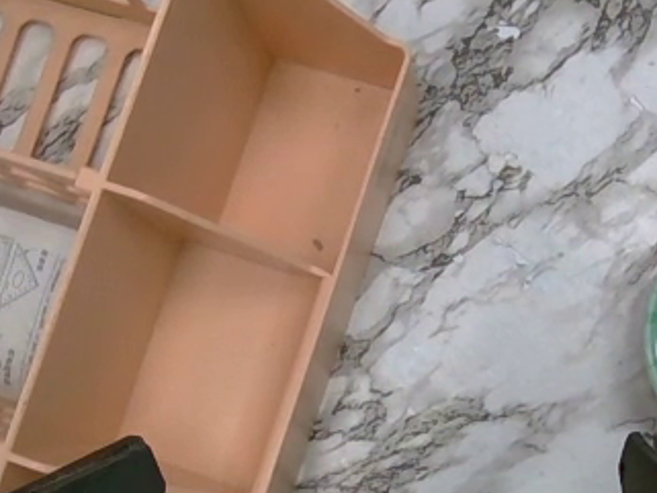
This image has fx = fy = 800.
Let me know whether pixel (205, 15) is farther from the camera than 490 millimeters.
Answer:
no
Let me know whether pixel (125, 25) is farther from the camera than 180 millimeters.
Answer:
yes
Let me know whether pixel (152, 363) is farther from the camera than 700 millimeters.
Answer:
no
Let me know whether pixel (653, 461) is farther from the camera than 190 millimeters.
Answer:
no
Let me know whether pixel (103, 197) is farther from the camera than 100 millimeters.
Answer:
yes
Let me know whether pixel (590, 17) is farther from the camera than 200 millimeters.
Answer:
yes
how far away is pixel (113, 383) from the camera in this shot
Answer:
around 275 millimeters
